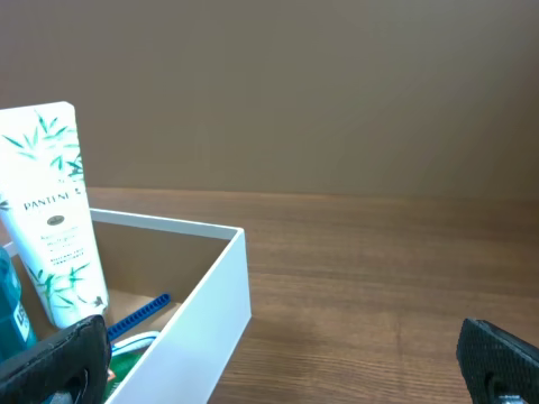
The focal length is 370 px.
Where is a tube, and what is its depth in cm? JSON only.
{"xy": [18, 141], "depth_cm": 25.9}
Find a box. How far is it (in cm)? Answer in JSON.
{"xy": [177, 257], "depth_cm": 35.4}
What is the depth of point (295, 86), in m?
0.55
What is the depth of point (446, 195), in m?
0.61
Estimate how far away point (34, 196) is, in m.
0.27
